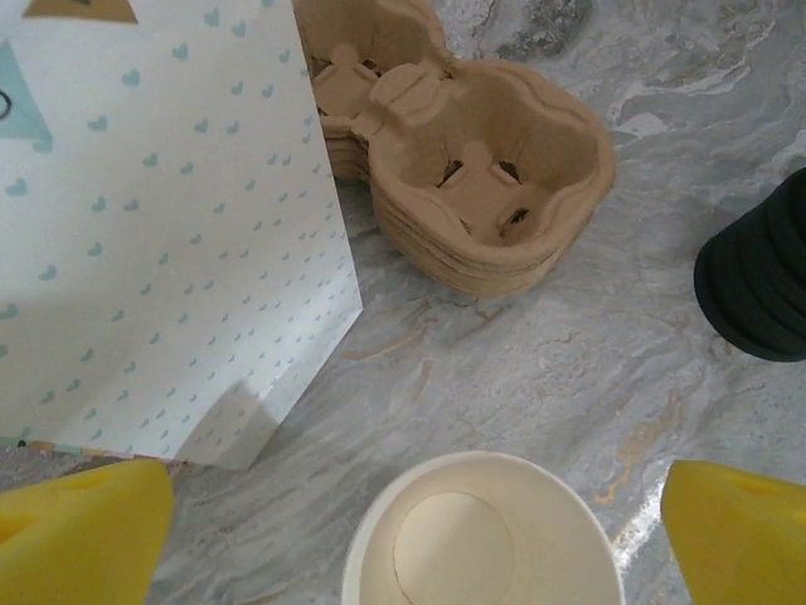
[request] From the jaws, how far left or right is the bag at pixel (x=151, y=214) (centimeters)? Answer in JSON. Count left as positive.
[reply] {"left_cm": 6.0}
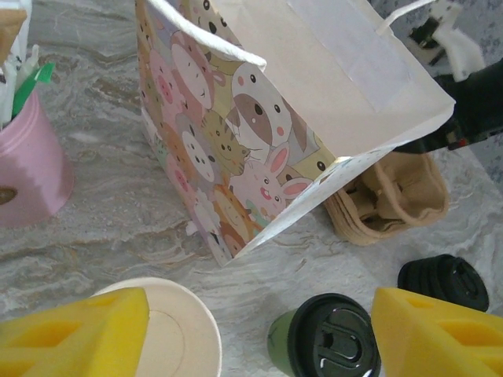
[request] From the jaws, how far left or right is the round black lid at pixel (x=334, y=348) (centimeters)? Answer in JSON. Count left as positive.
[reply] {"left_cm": -6.3}
